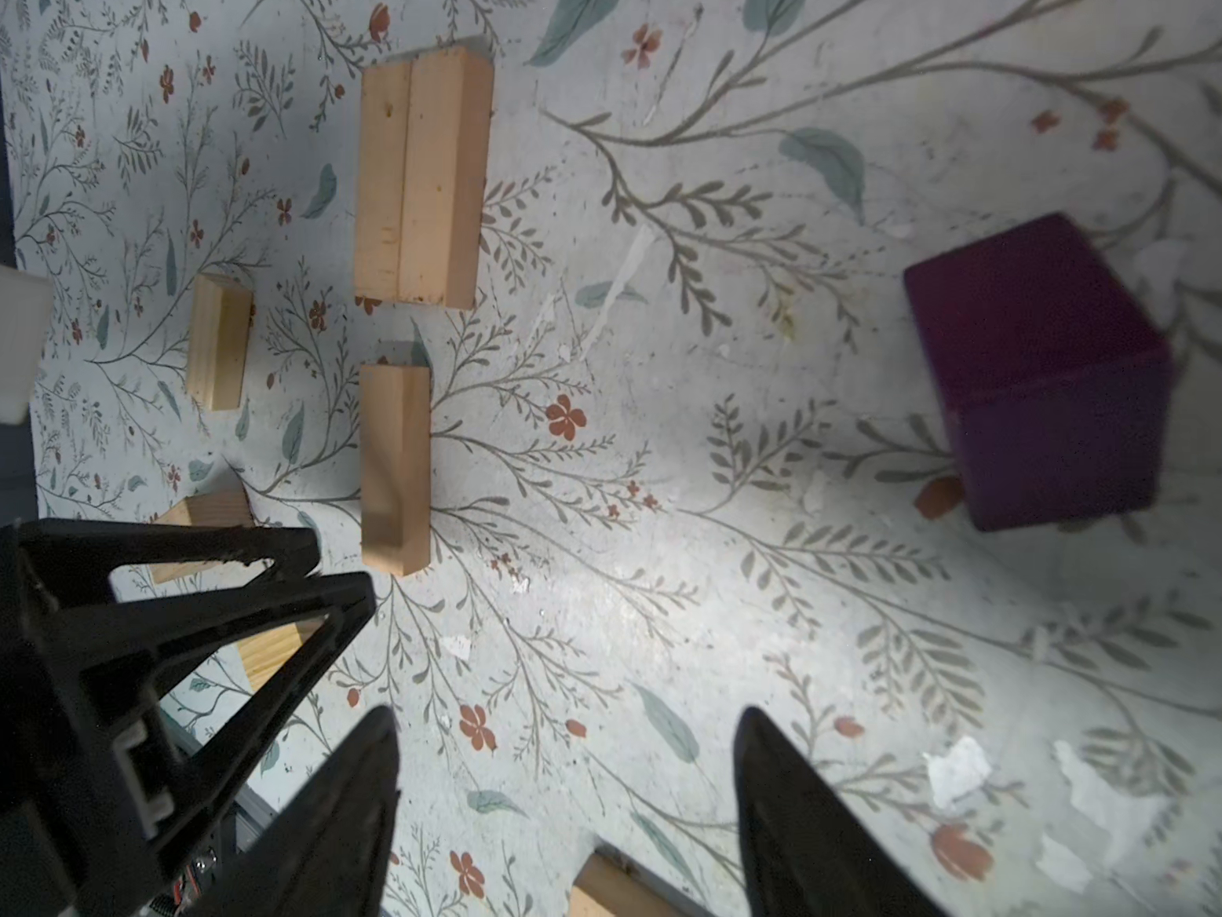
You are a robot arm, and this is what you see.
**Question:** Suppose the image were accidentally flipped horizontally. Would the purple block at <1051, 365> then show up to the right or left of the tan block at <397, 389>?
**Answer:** left

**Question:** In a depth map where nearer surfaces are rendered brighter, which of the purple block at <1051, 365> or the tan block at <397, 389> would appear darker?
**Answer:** the tan block

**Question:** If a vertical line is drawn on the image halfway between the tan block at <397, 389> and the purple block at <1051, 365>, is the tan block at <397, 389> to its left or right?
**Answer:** left

